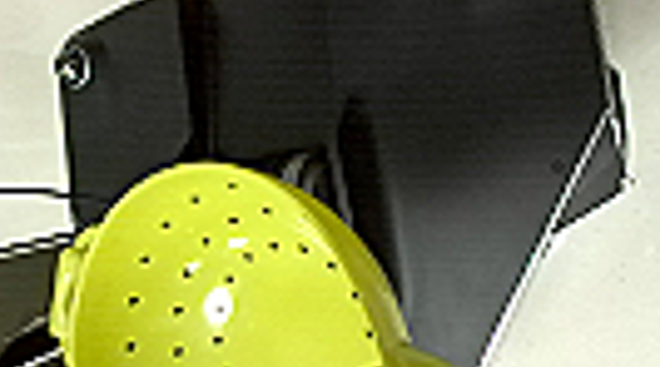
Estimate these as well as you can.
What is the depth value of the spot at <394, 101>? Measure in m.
0.421 meters.
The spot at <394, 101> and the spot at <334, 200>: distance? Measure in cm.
11.1 centimeters.
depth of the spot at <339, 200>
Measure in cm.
39.6 centimeters.
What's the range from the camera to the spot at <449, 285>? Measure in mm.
398 millimeters.
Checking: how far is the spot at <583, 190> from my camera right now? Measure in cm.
39.6 centimeters.
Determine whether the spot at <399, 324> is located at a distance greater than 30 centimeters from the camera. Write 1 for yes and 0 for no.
0
